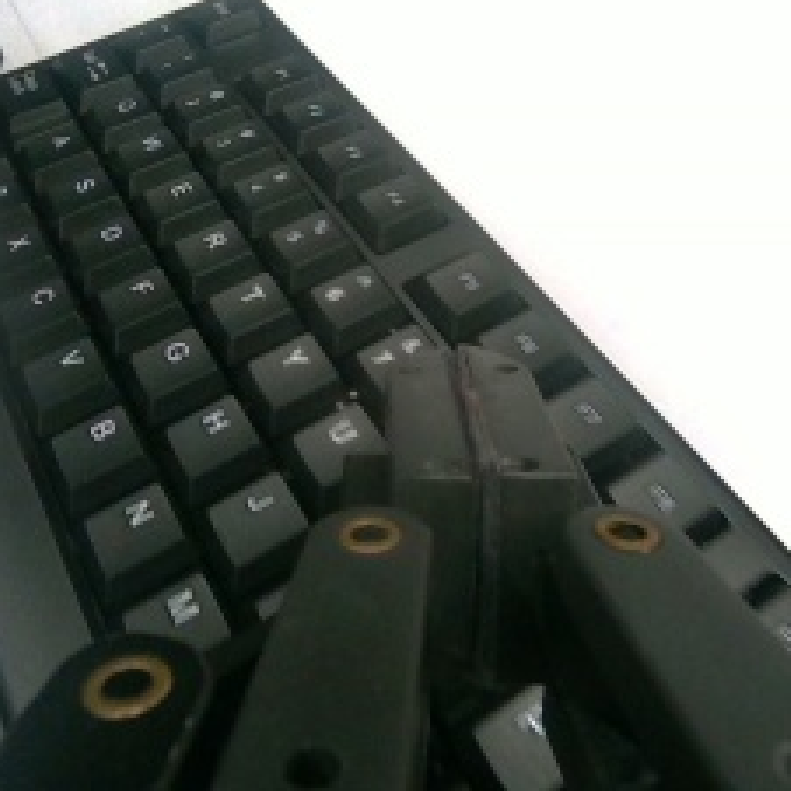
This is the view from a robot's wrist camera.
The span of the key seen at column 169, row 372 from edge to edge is 0.015m.
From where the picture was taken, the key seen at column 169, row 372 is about 0.146m away.
